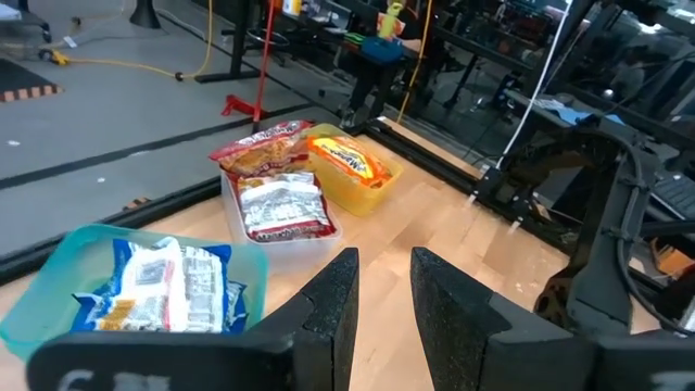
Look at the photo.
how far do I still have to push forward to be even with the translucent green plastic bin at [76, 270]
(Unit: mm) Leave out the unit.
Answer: 201
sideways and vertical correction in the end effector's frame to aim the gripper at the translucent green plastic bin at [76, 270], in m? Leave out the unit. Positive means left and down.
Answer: (0.282, 0.129)
